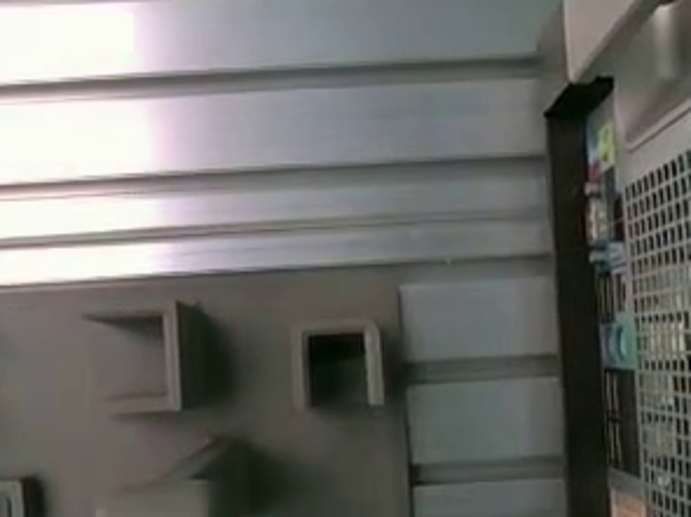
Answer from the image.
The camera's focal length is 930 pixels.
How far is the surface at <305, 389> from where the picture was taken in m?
0.318 m
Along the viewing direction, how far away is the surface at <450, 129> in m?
0.372 m
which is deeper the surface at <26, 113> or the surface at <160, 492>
the surface at <26, 113>
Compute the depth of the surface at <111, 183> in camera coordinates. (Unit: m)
0.371 m
